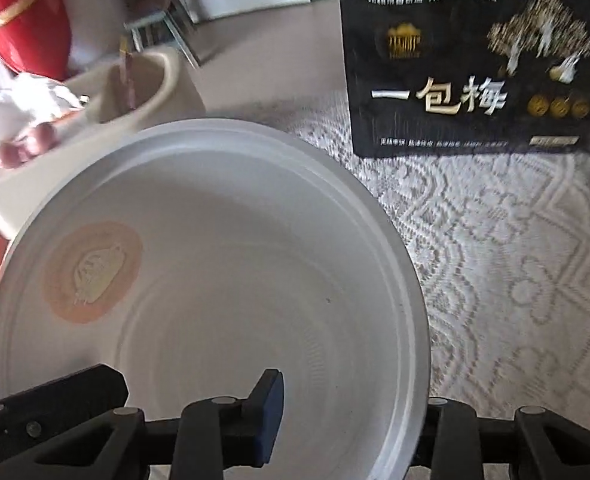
What's the distance from my viewpoint to the spot at (232, 201)? (Unit: centimetres) -> 14.0
How much further from the lens than the spot at (311, 176) is the spot at (149, 78)? (Unit: centimetres) -> 26.9
Distance from the spot at (300, 156) to the spot at (448, 70)? (Unit: centimetres) -> 26.2
How far is the spot at (550, 342) from me, looking through this camera? (Unit: centimetres) -> 27.0
Please report the distance between the lens and the spot at (448, 70). (Unit: centimetres) -> 32.2
